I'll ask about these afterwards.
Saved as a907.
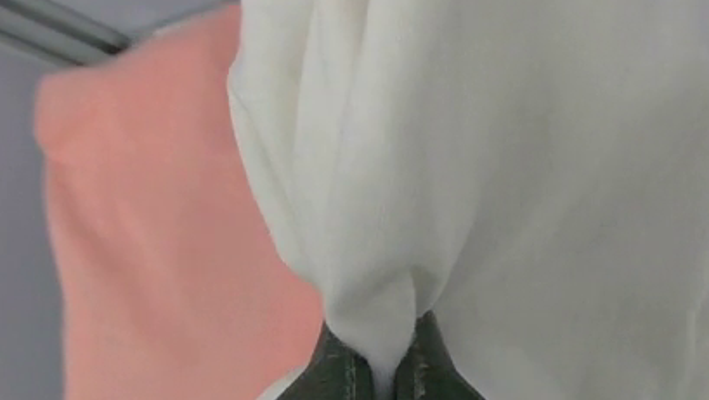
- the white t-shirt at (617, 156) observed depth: 183 millimeters
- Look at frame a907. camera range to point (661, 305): 204 millimeters
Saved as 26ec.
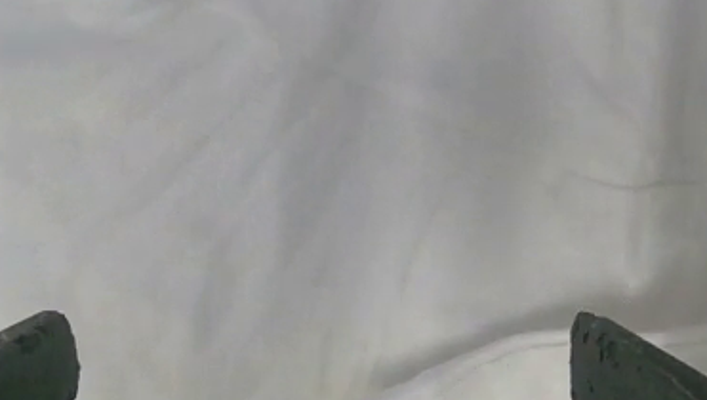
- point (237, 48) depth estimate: 226 millimeters
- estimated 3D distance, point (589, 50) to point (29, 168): 160 millimeters
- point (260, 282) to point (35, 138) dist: 75 millimeters
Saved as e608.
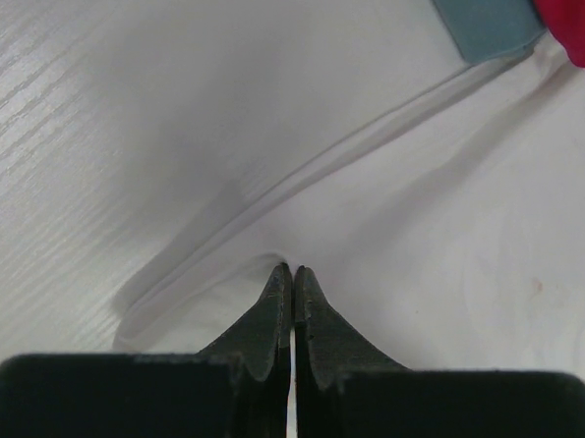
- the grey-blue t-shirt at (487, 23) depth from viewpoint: 181 millimeters
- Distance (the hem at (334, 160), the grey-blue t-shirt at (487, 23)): 87 millimeters
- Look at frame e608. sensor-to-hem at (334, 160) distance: 195 millimeters
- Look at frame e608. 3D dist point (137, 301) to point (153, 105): 81 millimeters
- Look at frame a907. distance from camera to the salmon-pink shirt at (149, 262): 348 millimeters
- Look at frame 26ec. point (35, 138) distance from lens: 228 millimeters
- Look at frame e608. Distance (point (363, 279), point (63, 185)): 143 millimeters
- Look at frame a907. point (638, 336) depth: 201 millimeters
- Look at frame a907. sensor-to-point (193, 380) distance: 317 millimeters
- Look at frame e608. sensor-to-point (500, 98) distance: 221 millimeters
